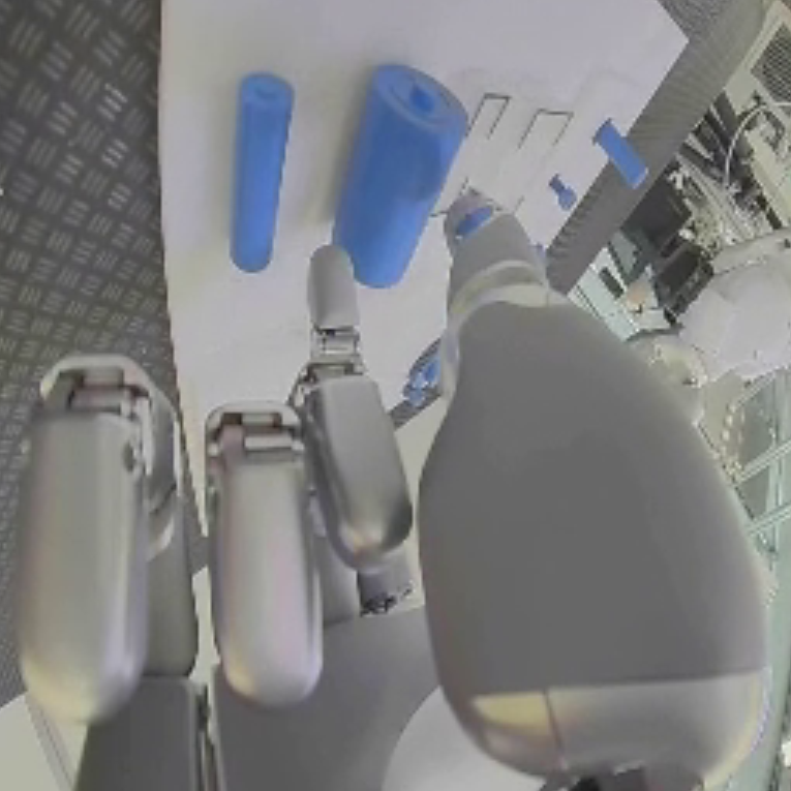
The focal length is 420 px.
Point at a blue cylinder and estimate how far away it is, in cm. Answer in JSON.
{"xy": [268, 100], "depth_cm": 9.0}
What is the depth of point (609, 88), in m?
0.239
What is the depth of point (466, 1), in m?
0.123
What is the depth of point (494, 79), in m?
0.161
